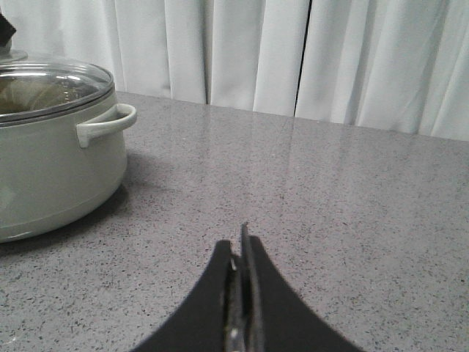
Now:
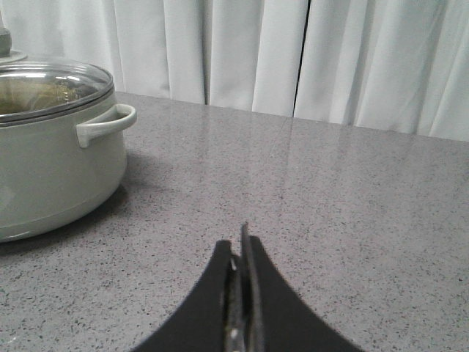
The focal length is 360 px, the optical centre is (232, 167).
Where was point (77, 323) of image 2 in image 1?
[77, 323]
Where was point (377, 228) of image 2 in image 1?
[379, 228]
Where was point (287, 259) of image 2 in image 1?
[288, 260]
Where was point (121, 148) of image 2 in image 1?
[121, 148]
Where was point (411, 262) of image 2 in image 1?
[413, 262]
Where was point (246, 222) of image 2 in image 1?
[247, 222]
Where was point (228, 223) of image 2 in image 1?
[229, 223]
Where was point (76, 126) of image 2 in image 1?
[76, 126]
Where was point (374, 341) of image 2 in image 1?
[376, 342]
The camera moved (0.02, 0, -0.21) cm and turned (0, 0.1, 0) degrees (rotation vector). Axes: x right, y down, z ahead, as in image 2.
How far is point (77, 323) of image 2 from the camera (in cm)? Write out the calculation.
Same point in image 1: (77, 323)
Lens distortion: small
With the camera's turn undone = (77, 323) rotated by (0, -0.1, 0) degrees = (76, 323)
Shift in x = 76 - 77 = -1 px, too small to triangulate
Depth ≈ 29.8 cm
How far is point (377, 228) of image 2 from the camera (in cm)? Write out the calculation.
Same point in image 1: (379, 228)
Lens distortion: small
With the camera's turn undone = (379, 228) rotated by (0, -0.1, 0) degrees = (378, 228)
Shift in x = 378 - 377 = 1 px, too small to triangulate
Depth ≈ 43.2 cm
